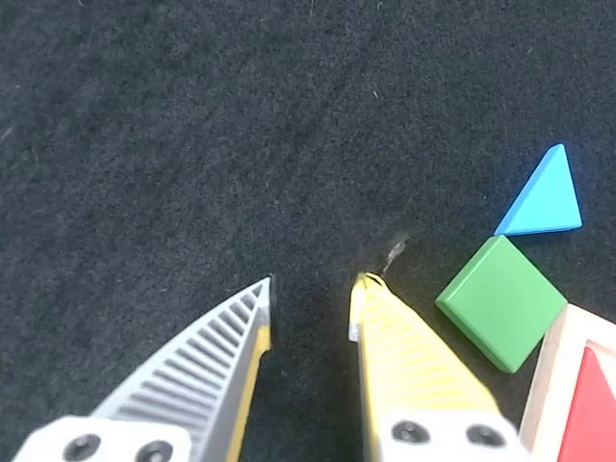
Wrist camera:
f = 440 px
Would the green square mostly fit inside a crop of the image's right half? yes
As a diptych made by cutting this image in two, which panel shows the green square, right or left? right
